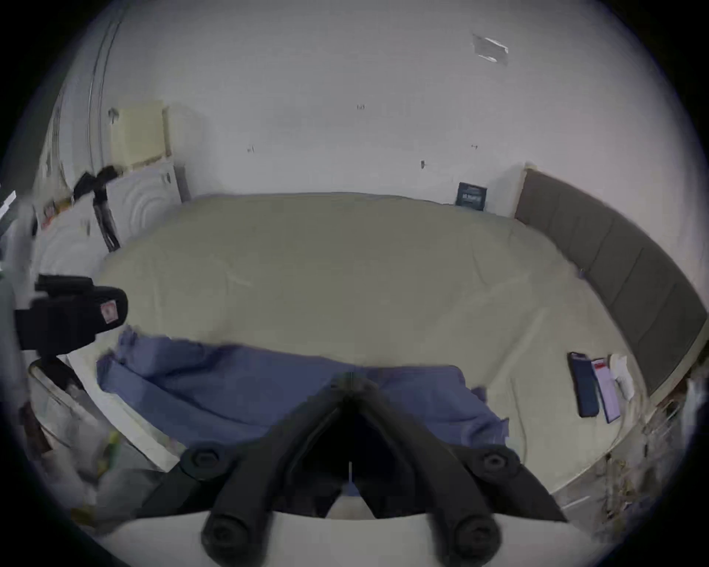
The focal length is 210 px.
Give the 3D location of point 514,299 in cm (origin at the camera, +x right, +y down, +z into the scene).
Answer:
(36.3, 3.5, 38.6)

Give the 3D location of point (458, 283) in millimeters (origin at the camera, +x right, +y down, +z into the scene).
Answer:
(229, -1, 427)

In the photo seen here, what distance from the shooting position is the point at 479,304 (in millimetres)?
378

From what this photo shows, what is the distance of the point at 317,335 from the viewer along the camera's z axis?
31.3cm

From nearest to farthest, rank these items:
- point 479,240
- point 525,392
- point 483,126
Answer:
point 525,392 < point 479,240 < point 483,126

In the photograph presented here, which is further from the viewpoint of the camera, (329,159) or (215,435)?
(329,159)

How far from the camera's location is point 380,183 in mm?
1036

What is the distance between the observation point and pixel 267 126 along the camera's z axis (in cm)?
88.6

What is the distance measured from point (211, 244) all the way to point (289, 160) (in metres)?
0.747

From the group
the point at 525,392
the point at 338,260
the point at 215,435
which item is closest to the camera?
the point at 215,435

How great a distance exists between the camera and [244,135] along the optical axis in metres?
0.917

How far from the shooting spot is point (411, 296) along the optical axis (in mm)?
391

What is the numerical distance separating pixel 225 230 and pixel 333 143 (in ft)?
2.349

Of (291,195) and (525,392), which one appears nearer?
(525,392)

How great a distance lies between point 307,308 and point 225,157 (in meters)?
1.287

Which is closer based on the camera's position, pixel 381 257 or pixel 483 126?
pixel 381 257

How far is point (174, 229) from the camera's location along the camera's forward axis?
656 mm

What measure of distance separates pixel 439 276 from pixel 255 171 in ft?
3.916

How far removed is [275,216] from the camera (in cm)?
71.2

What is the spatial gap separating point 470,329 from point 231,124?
149.7 cm

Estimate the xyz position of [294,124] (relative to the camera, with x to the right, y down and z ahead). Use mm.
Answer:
(-321, -852, 877)

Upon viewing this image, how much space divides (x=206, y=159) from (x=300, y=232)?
3.752ft

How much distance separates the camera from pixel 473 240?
60.7 centimetres
